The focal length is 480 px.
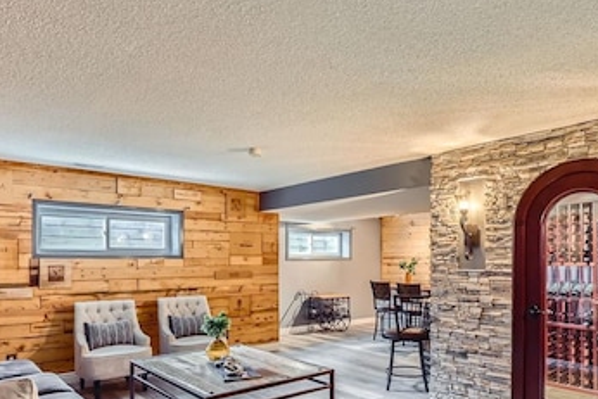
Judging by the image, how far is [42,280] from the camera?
16.7 ft

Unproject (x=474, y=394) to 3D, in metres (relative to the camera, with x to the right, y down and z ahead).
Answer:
(1.49, 1.66, 3.81)

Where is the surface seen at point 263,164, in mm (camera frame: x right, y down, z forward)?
(-358, -332, 5083)

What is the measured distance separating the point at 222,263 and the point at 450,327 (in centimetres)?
343

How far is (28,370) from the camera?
3.75 metres

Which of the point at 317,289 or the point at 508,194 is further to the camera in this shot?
the point at 317,289

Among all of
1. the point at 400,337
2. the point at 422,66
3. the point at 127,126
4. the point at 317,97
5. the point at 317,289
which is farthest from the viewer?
the point at 317,289

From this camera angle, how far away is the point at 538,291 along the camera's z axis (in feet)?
11.6

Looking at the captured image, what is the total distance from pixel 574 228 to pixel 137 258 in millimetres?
4647

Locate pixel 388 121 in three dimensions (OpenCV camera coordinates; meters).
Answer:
(0.65, -0.54, 3.52)

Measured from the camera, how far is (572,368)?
332 cm

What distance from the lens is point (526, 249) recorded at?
3.65 m

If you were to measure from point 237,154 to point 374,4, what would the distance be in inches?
111

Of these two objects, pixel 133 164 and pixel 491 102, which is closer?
pixel 491 102

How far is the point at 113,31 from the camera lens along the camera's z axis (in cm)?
226

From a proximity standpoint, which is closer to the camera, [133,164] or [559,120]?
[559,120]

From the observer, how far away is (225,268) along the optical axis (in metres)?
6.56

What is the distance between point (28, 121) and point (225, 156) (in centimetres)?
166

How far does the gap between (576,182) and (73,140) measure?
3.97m

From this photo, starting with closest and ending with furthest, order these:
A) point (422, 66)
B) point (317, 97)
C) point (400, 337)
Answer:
point (422, 66) < point (317, 97) < point (400, 337)

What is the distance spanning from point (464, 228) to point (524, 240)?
1.74 feet

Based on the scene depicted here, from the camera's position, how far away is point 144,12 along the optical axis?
2.09m

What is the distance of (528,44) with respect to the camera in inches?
89.8
